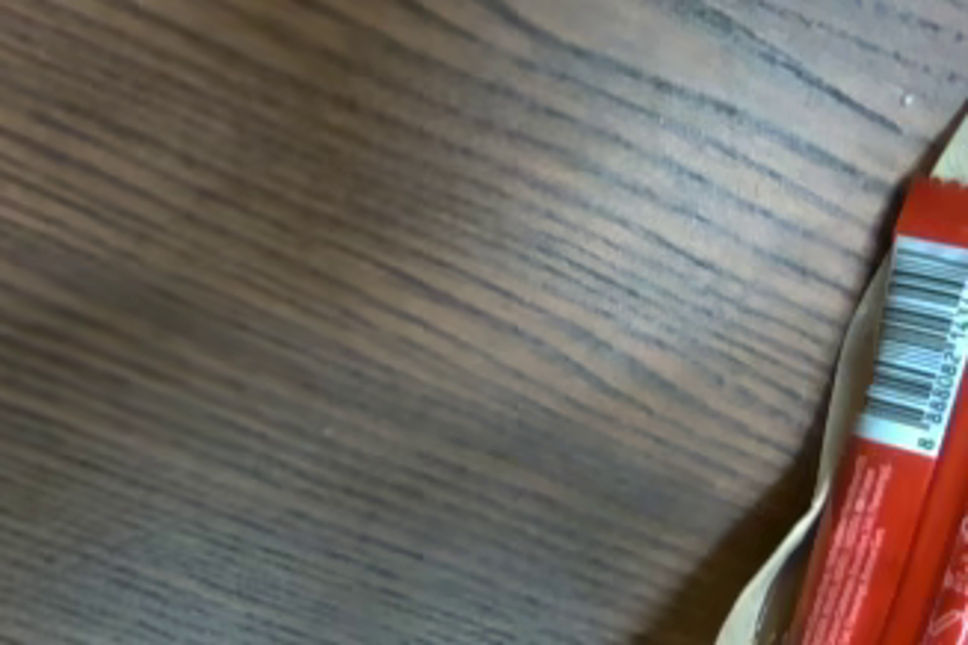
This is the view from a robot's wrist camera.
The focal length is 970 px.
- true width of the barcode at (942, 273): 1.3 centimetres
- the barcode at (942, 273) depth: 14.9 centimetres
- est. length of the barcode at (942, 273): 3.2 centimetres
